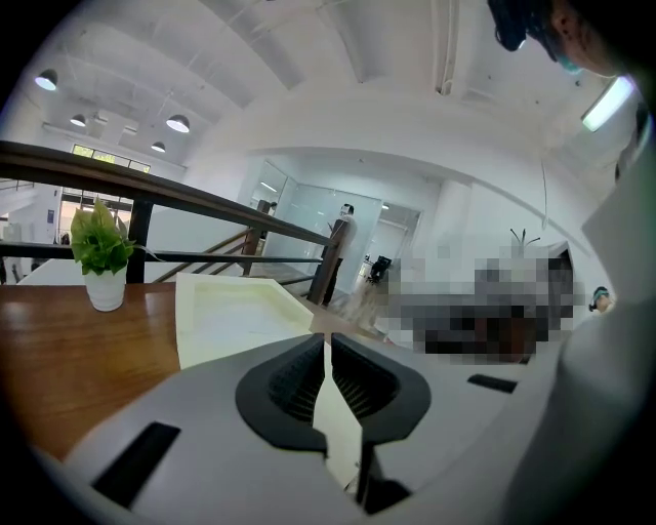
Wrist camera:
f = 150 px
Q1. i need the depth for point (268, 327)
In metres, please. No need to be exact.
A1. 0.37 m.

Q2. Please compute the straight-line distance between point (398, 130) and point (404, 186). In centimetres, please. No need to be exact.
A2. 191 cm.

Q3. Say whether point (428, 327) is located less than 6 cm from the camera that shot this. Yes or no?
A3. No.

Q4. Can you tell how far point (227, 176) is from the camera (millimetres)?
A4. 2704 mm.

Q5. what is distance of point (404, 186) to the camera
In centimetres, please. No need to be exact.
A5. 314 cm.

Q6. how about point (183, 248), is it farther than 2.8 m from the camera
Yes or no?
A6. No.

